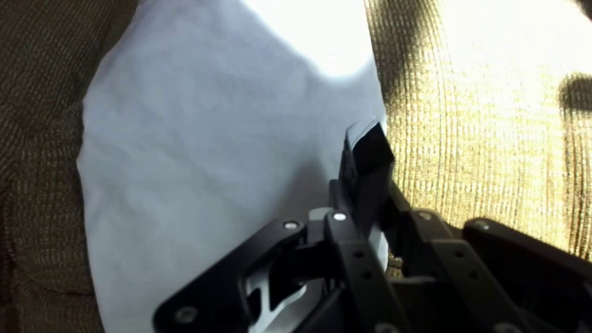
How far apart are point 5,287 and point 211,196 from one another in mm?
173

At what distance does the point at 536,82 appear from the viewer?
23.3cm

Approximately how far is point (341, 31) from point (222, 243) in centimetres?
15.6

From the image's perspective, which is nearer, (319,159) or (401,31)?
(319,159)

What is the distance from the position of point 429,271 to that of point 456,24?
20.5 centimetres

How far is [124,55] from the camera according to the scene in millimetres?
219

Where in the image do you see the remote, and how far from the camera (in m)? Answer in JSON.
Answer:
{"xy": [372, 155], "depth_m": 0.145}

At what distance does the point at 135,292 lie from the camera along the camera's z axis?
21.1 cm

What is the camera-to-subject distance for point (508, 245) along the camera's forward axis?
0.11 meters

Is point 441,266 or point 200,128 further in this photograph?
point 200,128

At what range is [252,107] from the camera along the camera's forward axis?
208 mm

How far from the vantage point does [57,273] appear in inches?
8.42

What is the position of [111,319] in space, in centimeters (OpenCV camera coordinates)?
(-11.8, 9.5, 21.4)

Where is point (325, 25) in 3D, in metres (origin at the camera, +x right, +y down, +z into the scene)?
(0.017, -0.093, 0.222)

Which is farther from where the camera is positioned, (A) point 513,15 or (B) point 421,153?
(A) point 513,15

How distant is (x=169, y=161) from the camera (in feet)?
0.67

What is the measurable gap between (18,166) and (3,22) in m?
0.16

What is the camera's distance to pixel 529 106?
0.749ft
